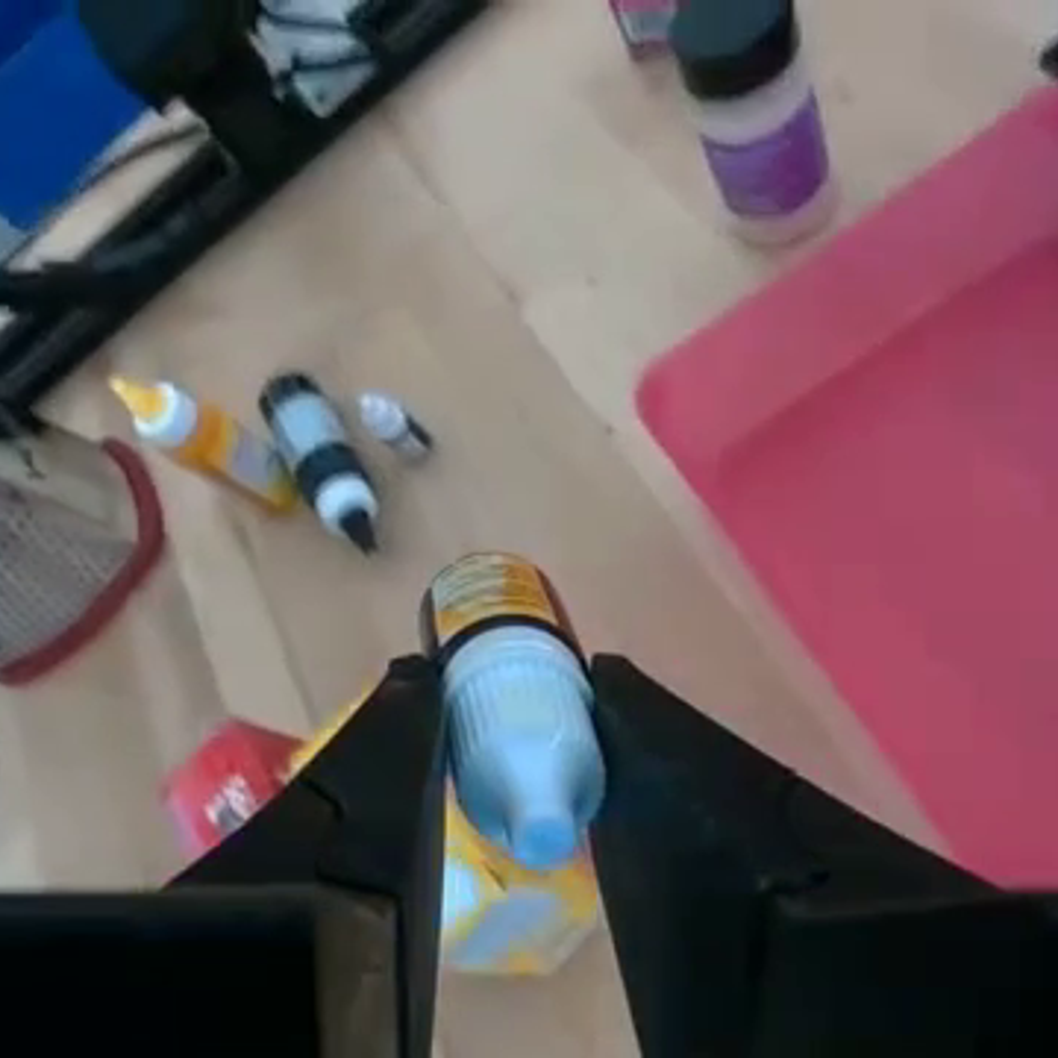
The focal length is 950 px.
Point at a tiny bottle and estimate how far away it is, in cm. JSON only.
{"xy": [718, 42], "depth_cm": 33.9}
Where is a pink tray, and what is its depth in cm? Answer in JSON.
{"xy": [1000, 427], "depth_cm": 34.8}
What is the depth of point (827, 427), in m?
0.38
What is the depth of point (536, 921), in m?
0.30
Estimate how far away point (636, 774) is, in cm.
8.0
